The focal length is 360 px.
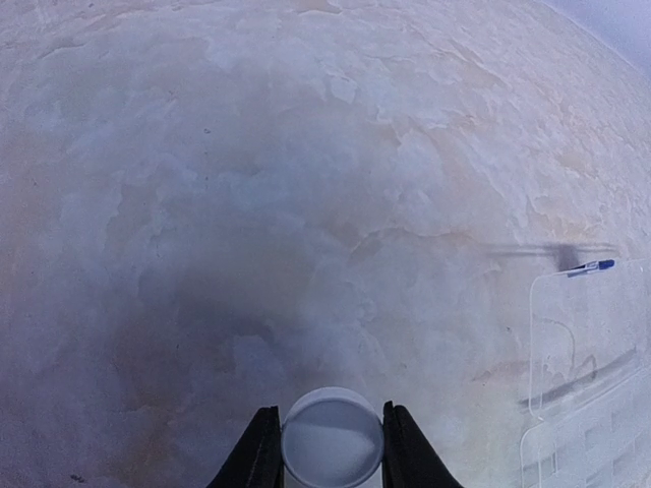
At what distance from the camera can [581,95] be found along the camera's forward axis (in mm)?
251

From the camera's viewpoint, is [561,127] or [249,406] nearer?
[249,406]

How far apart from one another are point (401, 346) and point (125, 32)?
207 millimetres

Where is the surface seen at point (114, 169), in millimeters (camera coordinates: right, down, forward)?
(-85, -30, 125)

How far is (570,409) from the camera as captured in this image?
14.2cm

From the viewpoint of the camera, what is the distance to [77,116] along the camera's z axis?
12.8 centimetres

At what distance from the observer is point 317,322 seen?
5.00 inches

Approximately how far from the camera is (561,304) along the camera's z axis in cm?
16.1

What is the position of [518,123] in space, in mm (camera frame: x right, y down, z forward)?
(123, -78, 200)

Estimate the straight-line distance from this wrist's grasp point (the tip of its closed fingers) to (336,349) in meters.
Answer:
0.034

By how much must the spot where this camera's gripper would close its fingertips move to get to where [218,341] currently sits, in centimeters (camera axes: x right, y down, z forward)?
(-3.8, -1.8, 2.2)

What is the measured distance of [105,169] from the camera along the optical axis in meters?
0.124

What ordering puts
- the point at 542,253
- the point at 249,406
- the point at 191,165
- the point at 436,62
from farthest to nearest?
the point at 436,62 → the point at 542,253 → the point at 191,165 → the point at 249,406

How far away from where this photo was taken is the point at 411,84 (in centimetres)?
18.3

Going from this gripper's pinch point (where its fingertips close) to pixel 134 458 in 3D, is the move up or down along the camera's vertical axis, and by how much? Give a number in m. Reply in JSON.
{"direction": "down", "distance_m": 0.021}

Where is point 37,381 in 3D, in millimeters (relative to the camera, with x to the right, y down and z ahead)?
(-103, 49, 92)

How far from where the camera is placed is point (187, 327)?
115 mm

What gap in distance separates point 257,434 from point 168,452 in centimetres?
4.8

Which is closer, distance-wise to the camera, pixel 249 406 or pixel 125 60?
pixel 249 406

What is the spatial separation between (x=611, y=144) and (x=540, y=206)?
0.519 ft

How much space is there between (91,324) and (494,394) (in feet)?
0.532

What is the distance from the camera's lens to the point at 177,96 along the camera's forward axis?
0.143 meters

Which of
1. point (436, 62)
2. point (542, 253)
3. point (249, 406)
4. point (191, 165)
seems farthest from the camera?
point (436, 62)

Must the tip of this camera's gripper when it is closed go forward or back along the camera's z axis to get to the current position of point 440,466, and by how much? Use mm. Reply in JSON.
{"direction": "back", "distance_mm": 32}

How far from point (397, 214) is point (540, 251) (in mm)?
87

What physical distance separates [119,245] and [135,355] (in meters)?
0.040

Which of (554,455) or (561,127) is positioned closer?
(554,455)
